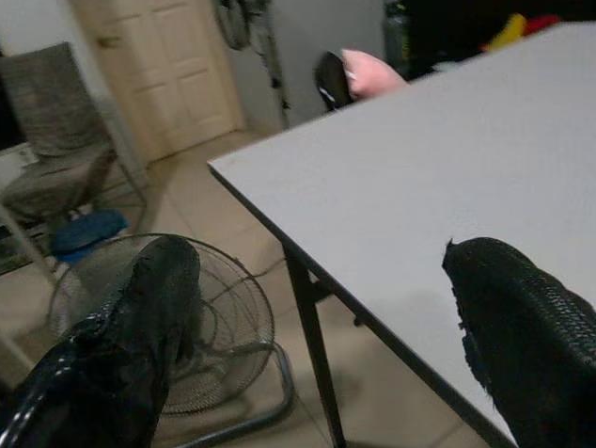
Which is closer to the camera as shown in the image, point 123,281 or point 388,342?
point 123,281

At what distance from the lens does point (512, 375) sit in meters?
0.074

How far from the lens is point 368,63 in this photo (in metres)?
0.840

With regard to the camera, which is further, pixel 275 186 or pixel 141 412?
pixel 275 186

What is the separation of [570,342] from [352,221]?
27.3 centimetres

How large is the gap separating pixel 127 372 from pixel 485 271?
0.237ft

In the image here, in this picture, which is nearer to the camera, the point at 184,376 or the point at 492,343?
the point at 492,343

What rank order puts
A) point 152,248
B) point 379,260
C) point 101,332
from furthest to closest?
point 379,260
point 152,248
point 101,332

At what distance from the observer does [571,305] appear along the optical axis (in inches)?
2.56

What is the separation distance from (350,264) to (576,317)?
226 mm

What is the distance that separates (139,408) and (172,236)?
42mm

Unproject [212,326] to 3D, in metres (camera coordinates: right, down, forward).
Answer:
(-0.182, 0.219, 0.816)

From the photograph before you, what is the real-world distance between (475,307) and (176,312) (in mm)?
67

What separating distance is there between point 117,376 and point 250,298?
76.2cm

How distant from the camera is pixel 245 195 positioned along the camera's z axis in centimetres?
41.5

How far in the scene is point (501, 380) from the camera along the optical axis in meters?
0.078

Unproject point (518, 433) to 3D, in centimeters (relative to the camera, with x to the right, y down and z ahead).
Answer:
(4.3, 4.1, 7.5)

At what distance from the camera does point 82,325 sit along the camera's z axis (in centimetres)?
6.3

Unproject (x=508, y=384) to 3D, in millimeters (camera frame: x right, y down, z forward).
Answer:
(42, 32, 76)

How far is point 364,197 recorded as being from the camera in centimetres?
36.1

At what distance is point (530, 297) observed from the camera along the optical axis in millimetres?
69

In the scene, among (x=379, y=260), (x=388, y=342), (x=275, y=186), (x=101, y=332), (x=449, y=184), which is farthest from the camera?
(x=275, y=186)

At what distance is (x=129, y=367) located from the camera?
0.064 metres
